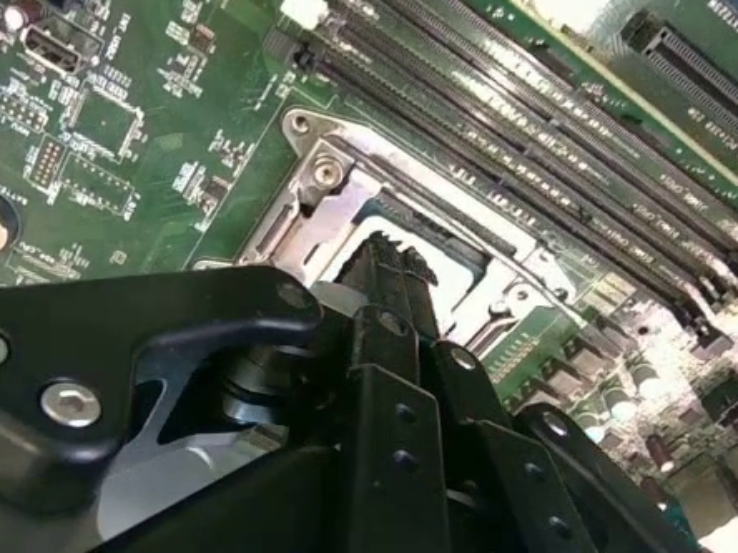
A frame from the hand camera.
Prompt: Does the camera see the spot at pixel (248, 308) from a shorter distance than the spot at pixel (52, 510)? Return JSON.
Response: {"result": false}

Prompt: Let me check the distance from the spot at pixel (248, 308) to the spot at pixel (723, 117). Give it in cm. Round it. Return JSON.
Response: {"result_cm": 13}

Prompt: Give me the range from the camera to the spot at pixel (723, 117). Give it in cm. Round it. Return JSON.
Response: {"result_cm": 17}

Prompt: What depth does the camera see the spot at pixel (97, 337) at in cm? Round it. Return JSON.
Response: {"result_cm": 8}

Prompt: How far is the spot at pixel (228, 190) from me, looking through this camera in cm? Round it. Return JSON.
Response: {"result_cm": 19}

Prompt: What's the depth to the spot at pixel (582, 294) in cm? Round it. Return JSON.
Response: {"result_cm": 21}

